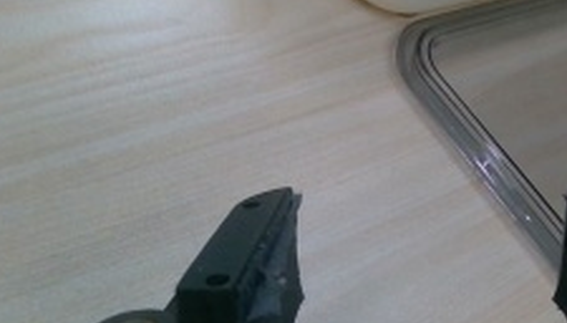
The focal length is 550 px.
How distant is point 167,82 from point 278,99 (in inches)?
1.39

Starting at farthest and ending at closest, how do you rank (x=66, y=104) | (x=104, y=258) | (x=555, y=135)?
(x=555, y=135) > (x=66, y=104) > (x=104, y=258)

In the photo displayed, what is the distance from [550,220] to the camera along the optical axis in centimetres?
17.9

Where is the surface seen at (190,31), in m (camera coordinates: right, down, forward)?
(-0.031, -0.044, 0.199)

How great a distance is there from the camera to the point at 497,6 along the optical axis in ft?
0.81

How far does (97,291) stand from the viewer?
143 millimetres

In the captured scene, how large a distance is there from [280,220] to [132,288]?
2.70 inches

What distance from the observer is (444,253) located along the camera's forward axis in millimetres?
164

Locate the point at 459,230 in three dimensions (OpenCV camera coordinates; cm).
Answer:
(5.7, 2.2, 17.0)

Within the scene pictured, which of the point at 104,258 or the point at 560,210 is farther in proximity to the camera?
the point at 560,210

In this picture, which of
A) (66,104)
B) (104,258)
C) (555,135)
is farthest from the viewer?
(555,135)

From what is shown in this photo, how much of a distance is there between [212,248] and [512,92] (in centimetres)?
17.4

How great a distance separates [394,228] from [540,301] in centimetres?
5.2

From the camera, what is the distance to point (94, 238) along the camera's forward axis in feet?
0.49

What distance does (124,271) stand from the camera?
0.482 feet

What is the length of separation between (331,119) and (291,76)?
0.02m

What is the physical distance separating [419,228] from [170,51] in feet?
0.33

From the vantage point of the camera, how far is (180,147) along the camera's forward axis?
17.1 cm

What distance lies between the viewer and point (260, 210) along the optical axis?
0.304 ft

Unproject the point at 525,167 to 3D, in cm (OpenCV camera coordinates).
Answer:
(9.0, 0.2, 19.2)

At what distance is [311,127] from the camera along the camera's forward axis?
18.5cm

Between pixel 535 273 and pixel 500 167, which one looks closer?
pixel 535 273
